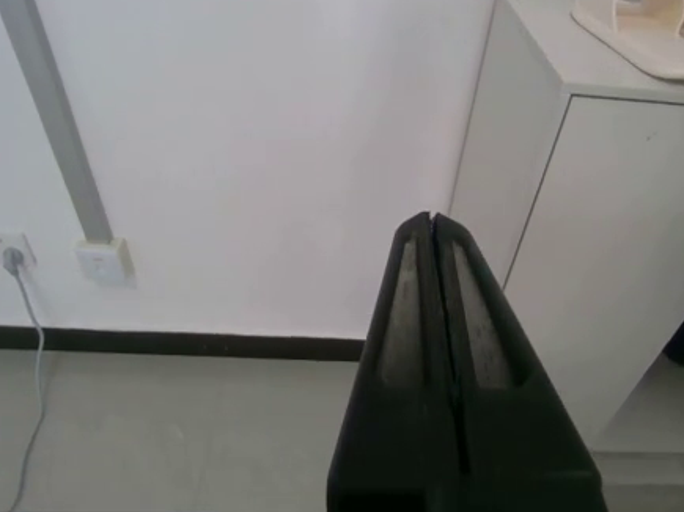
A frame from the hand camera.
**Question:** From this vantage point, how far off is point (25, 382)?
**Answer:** Its depth is about 70.7 centimeters.

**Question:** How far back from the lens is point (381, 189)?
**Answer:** 56.4 centimeters.

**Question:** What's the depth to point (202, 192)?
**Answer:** Around 57.0 centimeters.

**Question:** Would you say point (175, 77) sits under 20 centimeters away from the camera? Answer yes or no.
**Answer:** No.

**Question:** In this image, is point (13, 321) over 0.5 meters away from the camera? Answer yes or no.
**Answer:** Yes.

